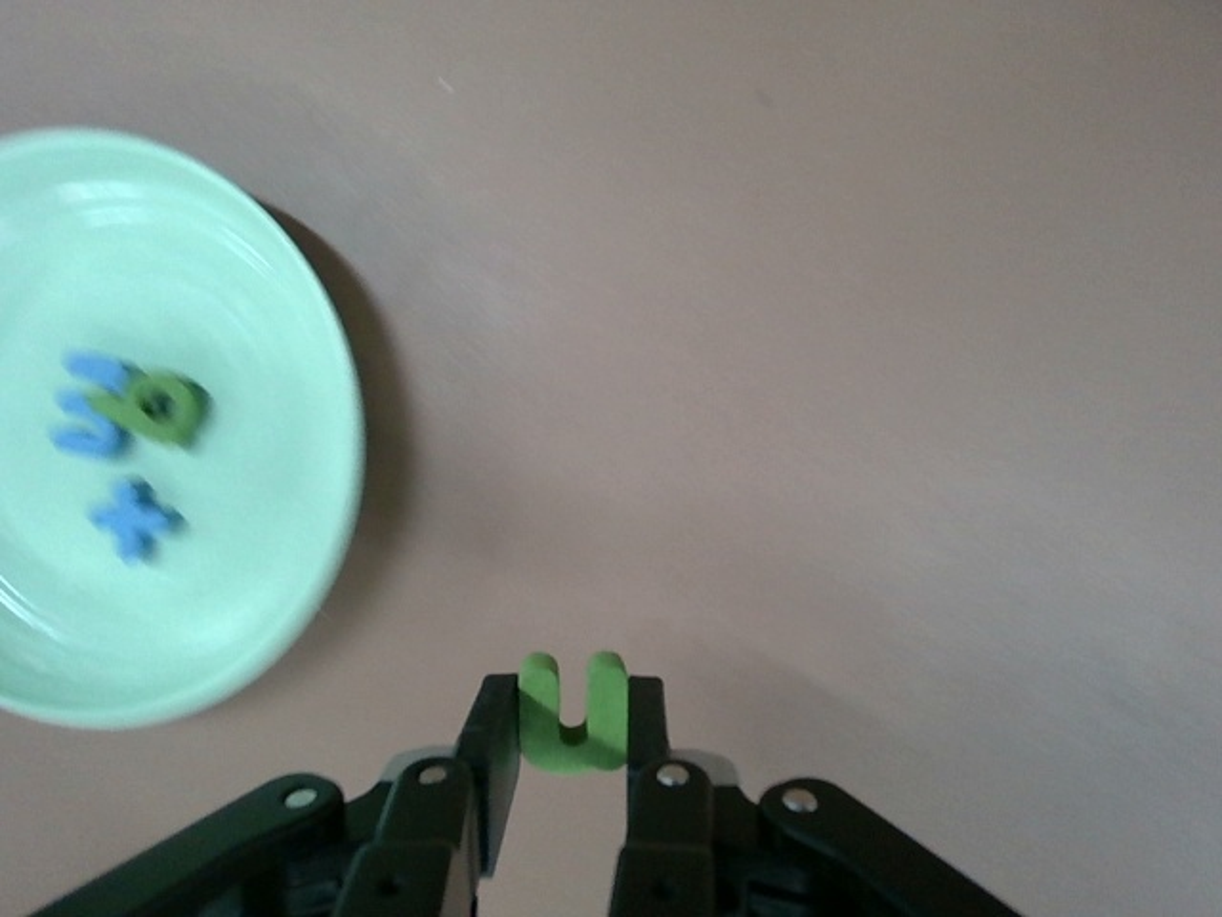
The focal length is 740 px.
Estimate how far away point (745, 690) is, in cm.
25.7
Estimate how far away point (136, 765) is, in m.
0.280
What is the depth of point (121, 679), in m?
0.263
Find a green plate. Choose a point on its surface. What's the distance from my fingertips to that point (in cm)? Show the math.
Where the fingertips would meet: at (570, 746), depth ≈ 16.4 cm
Green plate: at (138, 258), depth ≈ 26.7 cm
Ahead = object depth - fingertip depth = 26.7 - 16.4 = 10.3 cm
Right of the fingertips ≈ -16.4 cm
Down from the fingertips ≈ -13.8 cm
Straight-line distance = sqrt(ahead^2 + right^2 + down^2) = sqrt(10.3^2 + (-16.4)^2 + (-13.8)^2) = 23.8 cm
